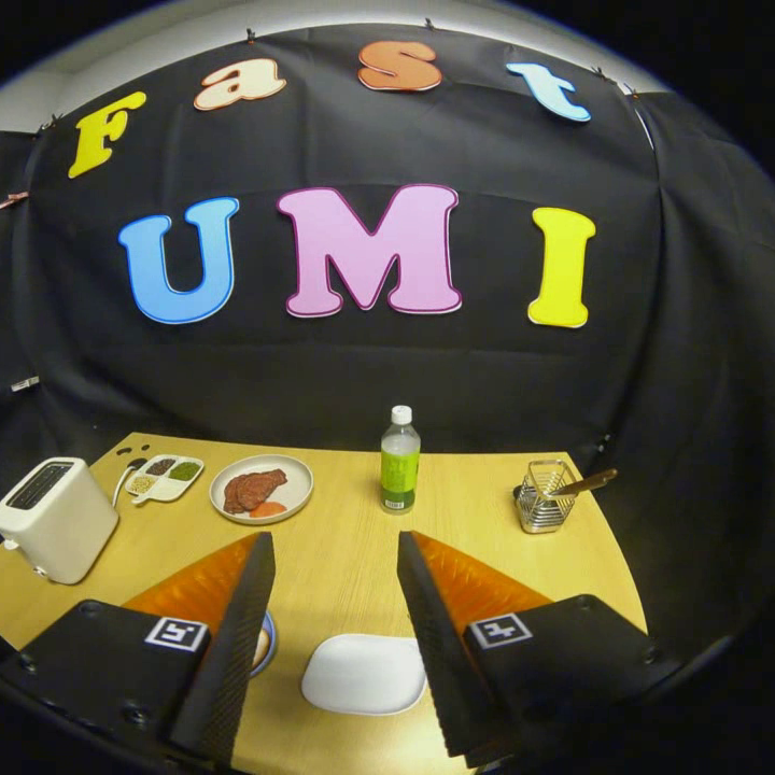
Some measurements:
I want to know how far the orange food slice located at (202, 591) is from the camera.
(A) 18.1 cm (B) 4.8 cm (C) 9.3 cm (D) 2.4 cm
(C) 9.3 cm
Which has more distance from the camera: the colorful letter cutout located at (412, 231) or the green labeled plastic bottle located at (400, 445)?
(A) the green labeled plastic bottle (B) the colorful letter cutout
(B) the colorful letter cutout
